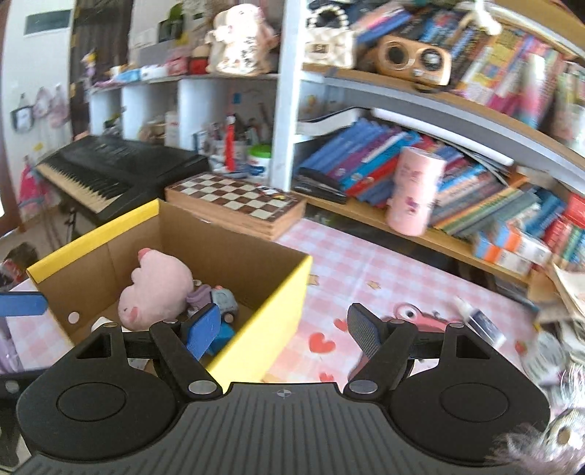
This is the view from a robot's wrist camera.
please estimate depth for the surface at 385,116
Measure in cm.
Roughly 46.4 centimeters
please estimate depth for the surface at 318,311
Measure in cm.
Roughly 36.6 centimeters
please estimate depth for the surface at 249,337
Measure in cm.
Roughly 19.3 centimeters
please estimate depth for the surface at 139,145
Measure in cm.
Roughly 82.3 centimeters
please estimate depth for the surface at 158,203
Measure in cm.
Roughly 35.3 centimeters
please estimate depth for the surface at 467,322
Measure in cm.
Roughly 33.8 centimeters
